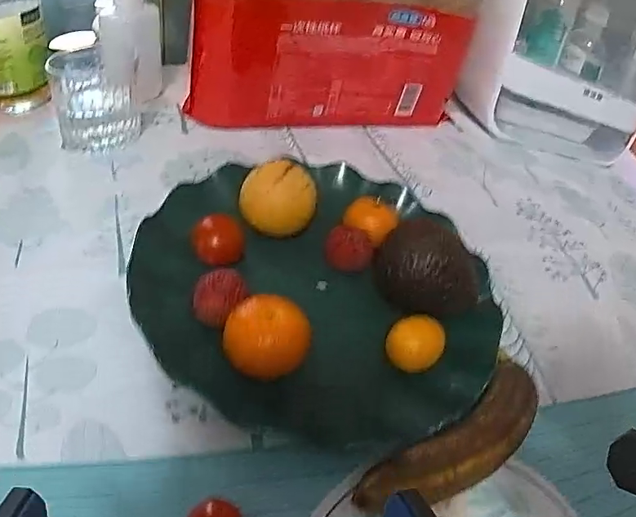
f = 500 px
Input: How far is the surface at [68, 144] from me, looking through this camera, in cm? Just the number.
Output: 41.0
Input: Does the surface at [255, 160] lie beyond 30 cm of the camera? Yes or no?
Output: yes
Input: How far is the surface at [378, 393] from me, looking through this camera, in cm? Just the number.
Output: 27.8
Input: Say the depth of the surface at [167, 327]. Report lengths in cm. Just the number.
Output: 26.7
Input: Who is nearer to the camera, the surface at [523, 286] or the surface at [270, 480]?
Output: surface at [270, 480]
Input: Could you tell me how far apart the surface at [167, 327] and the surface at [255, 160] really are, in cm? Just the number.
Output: 21.6
